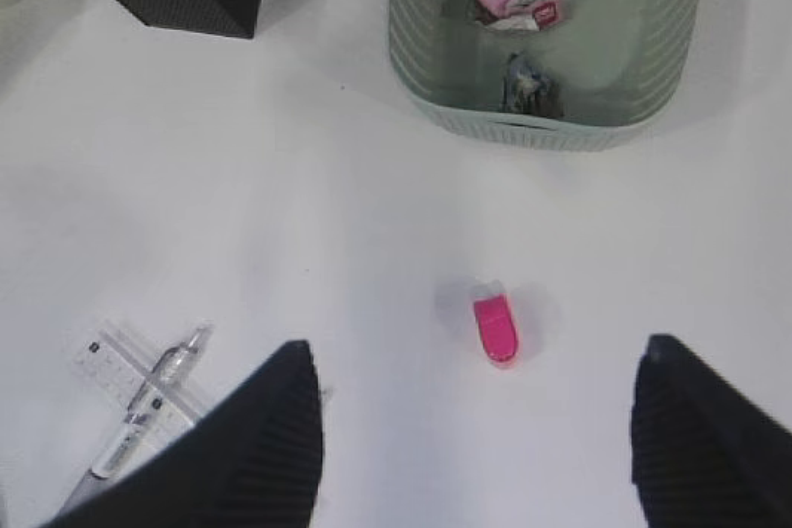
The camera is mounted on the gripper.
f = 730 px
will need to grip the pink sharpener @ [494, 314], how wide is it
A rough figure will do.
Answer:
Approximately 2 cm.
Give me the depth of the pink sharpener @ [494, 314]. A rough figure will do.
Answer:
Approximately 40 cm.
